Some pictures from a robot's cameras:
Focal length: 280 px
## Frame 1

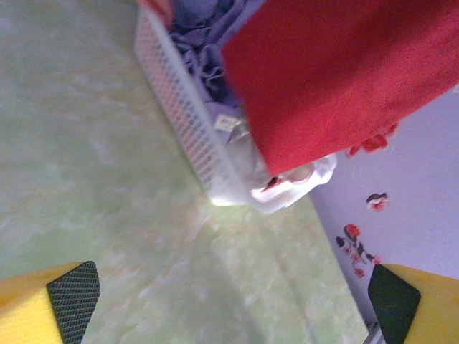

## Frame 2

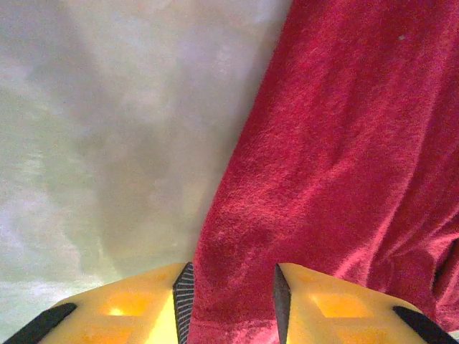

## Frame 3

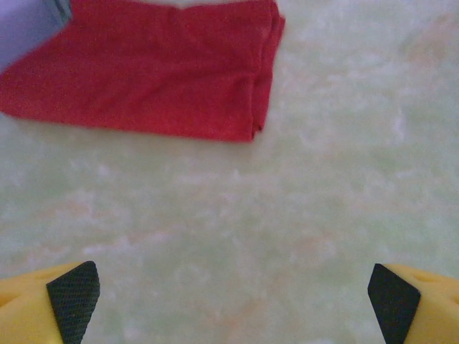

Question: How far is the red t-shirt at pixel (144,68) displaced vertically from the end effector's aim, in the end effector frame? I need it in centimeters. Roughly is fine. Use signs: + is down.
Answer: -3

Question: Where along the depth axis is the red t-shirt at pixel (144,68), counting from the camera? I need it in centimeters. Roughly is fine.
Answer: 27

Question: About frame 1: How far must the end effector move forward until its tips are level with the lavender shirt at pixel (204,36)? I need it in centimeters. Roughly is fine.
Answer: 36

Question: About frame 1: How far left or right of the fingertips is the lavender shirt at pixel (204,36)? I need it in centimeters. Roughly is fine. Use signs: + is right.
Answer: -4

